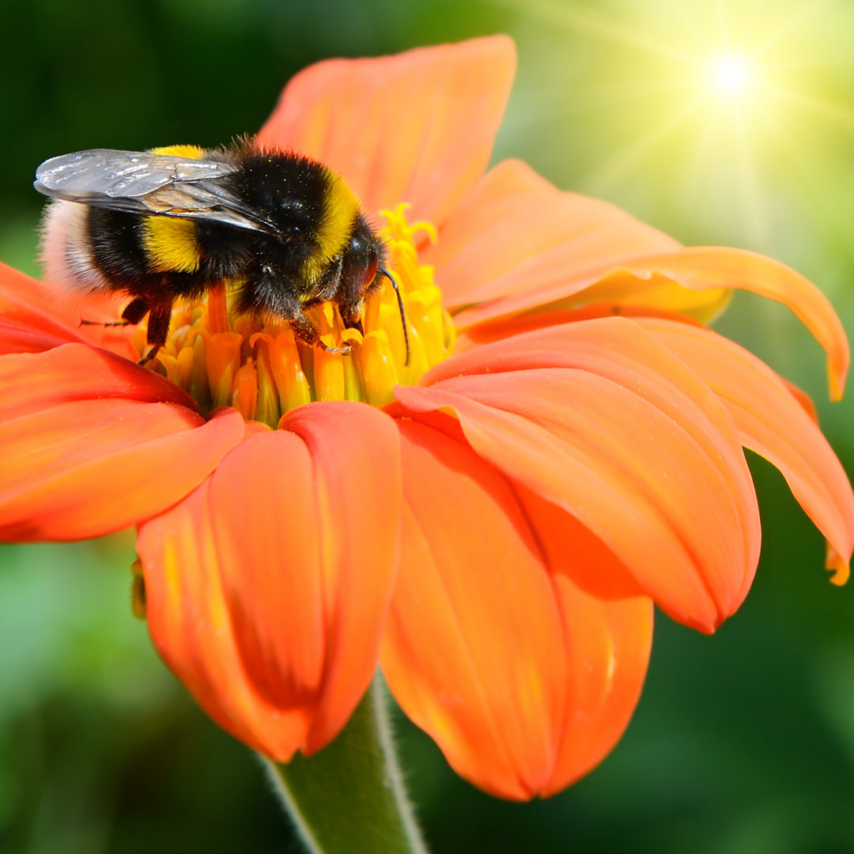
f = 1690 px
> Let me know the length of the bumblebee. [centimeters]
around 1.8 cm
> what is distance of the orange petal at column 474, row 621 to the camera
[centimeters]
around 7.2 cm
